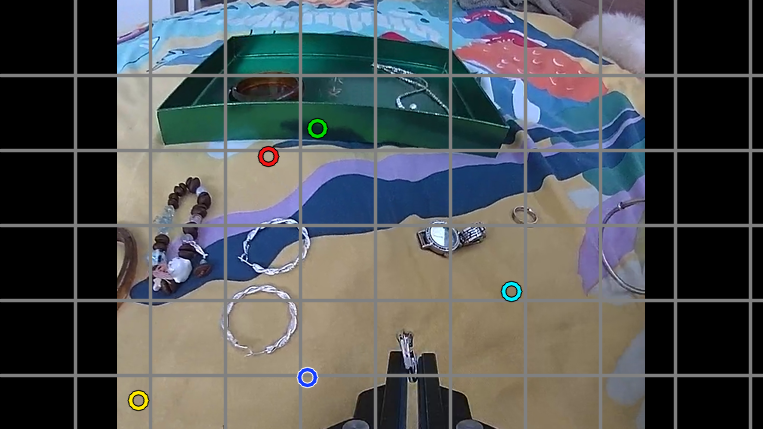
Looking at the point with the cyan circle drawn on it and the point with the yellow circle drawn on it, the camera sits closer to the point with the yellow circle drawn on it.
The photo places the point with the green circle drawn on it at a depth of 0.262 metres.
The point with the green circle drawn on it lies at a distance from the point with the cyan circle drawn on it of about 0.188 metres.
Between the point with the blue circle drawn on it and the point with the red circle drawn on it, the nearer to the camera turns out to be the point with the blue circle drawn on it.
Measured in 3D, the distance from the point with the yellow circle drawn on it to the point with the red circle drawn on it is 0.186 metres.
